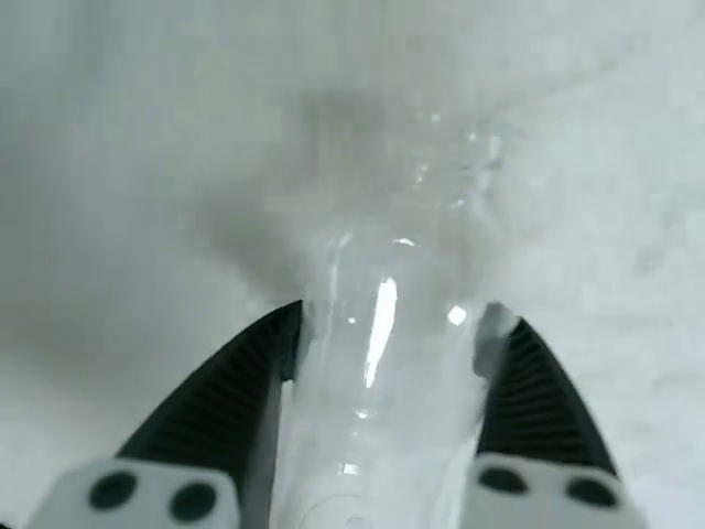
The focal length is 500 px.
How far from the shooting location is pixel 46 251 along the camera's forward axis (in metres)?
0.12

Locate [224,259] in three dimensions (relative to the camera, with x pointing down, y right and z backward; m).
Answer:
(-0.001, -0.034, -0.124)

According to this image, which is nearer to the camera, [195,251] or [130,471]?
[130,471]

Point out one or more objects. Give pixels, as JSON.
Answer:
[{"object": "clear bottle", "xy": [380, 374]}]

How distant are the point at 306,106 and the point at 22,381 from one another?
0.11 metres

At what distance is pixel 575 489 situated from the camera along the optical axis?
76mm

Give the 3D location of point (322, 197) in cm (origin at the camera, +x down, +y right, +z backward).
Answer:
(-1.6, -1.0, -11.9)

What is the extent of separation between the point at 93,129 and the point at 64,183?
15 millimetres

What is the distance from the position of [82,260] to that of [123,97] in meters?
0.04

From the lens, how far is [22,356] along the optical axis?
0.444 ft

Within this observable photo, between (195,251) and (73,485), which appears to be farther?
(195,251)

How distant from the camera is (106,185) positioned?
116mm

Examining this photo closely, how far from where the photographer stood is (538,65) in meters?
0.10

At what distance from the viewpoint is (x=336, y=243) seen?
0.12 metres

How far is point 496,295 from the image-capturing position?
0.419 ft

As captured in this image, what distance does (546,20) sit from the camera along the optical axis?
0.332 feet

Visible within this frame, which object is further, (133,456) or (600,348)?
(600,348)

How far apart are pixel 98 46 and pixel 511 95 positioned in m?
0.09
